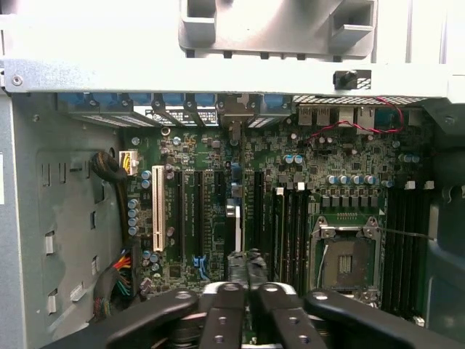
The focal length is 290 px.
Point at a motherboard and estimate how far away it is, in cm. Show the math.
Location: (296, 190)
Edge pixels: (128, 195), (387, 207)
Apparent span = √((387 - 128)² + (207 - 195)²) = 259 px
Real span ≈ 27.4 cm
Distance = focal length × real span / apparent span = 290 × 27.4 / 259 = 30.7 cm
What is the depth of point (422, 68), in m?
0.14
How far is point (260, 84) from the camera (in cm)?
14.3
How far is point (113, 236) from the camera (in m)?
0.28
